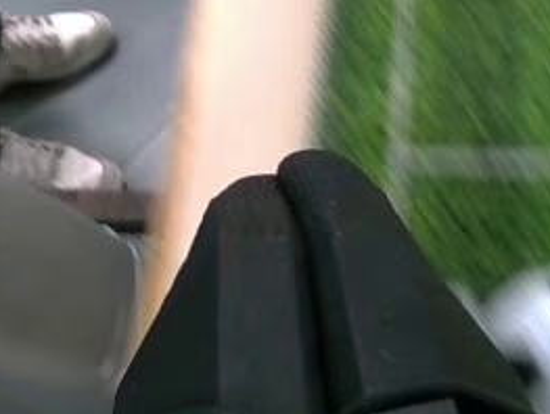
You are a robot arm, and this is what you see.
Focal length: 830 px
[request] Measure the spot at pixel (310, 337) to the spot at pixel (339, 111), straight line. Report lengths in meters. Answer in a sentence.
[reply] The vector from the spot at pixel (310, 337) to the spot at pixel (339, 111) has a length of 0.08 m.
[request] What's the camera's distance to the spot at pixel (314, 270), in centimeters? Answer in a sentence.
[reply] The depth of the spot at pixel (314, 270) is 7 cm.
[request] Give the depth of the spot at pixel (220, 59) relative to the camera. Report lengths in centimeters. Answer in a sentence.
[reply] From where the picture was taken, the spot at pixel (220, 59) is about 16 cm away.
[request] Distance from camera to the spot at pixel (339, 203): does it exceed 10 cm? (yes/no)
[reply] no
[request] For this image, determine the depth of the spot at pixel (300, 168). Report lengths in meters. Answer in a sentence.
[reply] The camera sees the spot at pixel (300, 168) at a depth of 0.09 m.
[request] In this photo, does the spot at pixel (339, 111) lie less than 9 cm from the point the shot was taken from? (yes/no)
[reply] no
